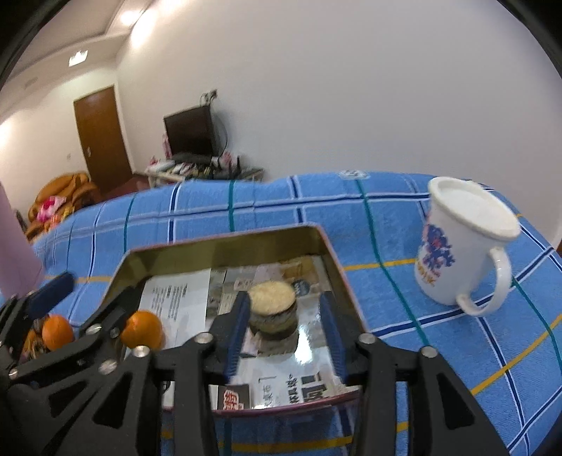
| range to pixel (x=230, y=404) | 111 mm |
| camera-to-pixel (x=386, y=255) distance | 219 mm |
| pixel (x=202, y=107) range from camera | 1306 mm |
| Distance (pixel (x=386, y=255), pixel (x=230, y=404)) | 206 mm |
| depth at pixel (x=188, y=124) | 1492 mm |
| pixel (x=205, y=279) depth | 208 mm |
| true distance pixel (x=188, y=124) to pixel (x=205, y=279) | 1795 mm |
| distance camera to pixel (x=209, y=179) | 1338 mm |
